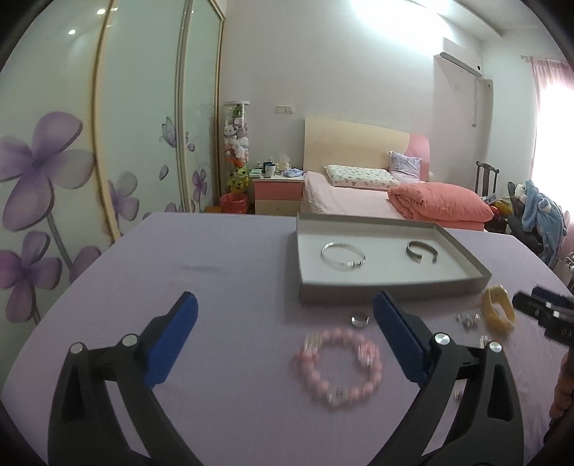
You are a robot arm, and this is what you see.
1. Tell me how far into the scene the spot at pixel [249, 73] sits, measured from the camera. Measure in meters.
1.76
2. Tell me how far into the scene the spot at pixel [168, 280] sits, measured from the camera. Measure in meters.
0.28
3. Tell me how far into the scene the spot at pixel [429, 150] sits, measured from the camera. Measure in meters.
2.09
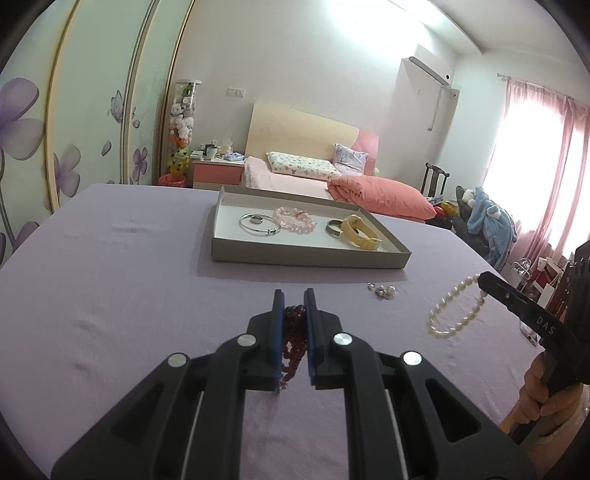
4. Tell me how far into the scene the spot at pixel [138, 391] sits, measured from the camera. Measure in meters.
0.04
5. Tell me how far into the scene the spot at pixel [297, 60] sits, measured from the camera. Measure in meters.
1.75
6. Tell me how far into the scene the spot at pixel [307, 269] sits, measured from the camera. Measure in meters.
0.32
